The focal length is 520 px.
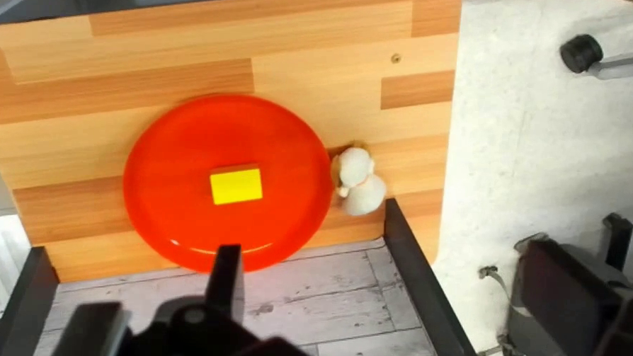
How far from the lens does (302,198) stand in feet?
1.608

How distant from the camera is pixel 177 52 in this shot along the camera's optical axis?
16.39 inches

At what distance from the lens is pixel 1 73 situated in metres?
0.403

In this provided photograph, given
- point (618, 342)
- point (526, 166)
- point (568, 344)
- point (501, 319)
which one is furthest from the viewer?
point (501, 319)

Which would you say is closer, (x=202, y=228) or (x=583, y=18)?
(x=202, y=228)

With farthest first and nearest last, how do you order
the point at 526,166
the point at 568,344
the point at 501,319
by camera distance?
the point at 501,319 > the point at 526,166 > the point at 568,344

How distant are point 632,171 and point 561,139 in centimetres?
22.4

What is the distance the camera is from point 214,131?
0.448 meters

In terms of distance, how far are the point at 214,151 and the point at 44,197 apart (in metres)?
0.161

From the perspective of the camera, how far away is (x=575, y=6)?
1.045 m

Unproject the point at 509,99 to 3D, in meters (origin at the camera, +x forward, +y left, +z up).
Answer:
(1.122, -0.406, 0.165)

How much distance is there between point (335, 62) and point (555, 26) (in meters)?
0.794

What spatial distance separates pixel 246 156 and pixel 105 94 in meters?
0.127

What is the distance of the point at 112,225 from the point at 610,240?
4.161 feet

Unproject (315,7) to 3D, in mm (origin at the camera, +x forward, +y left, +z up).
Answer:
(419, 1, 135)

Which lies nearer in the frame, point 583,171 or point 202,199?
point 202,199

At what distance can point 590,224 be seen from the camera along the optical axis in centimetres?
131.8

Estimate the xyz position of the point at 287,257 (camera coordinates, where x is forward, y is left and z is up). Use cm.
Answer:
(49.5, 2.8, -7.7)

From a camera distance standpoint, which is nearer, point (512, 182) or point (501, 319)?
point (512, 182)

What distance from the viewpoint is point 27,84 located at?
0.409 metres

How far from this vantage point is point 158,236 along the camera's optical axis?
476 millimetres

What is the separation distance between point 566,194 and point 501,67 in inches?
15.14

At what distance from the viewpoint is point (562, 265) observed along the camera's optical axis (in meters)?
0.143
